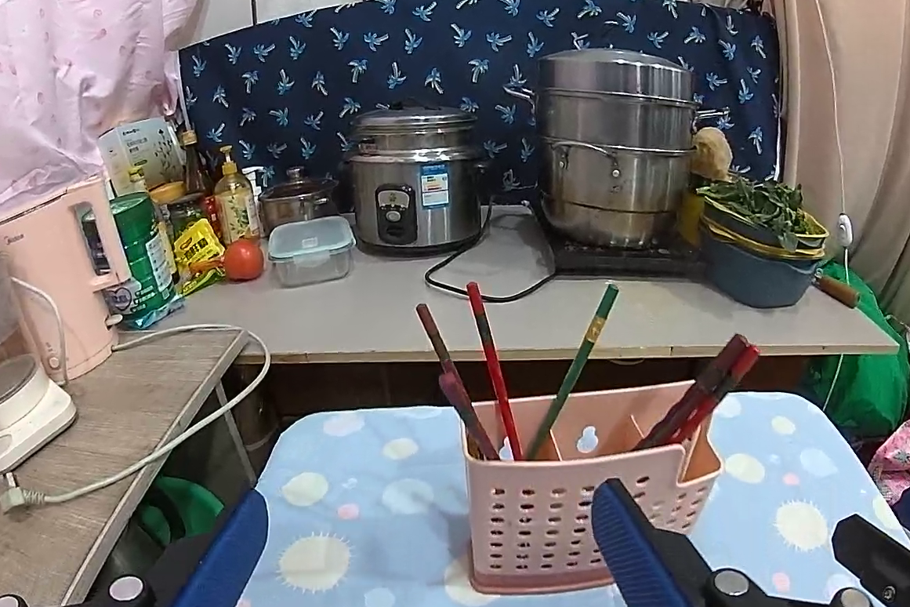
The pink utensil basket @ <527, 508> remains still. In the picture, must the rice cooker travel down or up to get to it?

down

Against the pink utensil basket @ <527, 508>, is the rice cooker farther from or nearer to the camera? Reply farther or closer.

farther

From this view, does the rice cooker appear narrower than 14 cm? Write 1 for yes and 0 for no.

0

